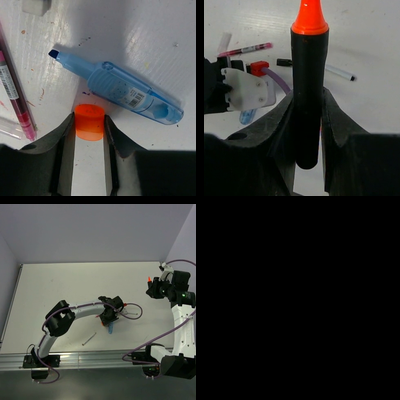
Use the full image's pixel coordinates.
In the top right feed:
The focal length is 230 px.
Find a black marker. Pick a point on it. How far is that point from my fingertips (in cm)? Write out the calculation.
Where the fingertips would meet: pixel (309, 93), depth ≈ 14.9 cm
Black marker: pixel (308, 71), depth ≈ 10.2 cm
Ahead = object depth - fingertip depth = 10.2 - 14.9 = -4.7 cm
Right of the fingertips ≈ 0.1 cm
Down from the fingertips ≈ -1.5 cm
Distance = sqrt(ahead^2 + right^2 + down^2) = sqrt((-4.7)^2 + 0.1^2 + (-1.5)^2) = 4.9 cm
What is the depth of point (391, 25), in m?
0.378
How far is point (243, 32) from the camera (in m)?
0.450
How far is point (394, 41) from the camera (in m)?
0.376
